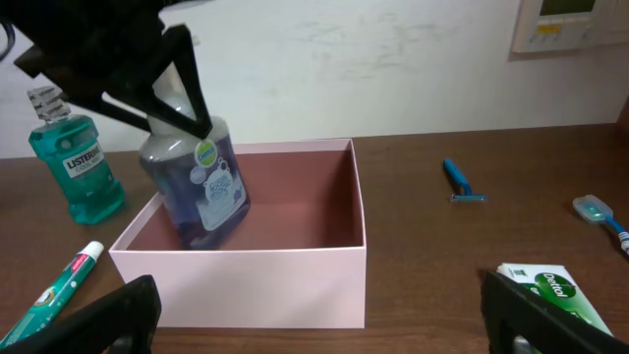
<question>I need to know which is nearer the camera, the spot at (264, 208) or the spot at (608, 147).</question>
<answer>spot at (264, 208)</answer>
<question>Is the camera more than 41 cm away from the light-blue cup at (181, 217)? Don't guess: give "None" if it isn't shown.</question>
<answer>None</answer>
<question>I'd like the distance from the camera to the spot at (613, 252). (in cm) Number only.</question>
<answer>32.2</answer>
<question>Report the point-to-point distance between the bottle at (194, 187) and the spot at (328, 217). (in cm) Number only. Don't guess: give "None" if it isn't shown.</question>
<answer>18.7</answer>
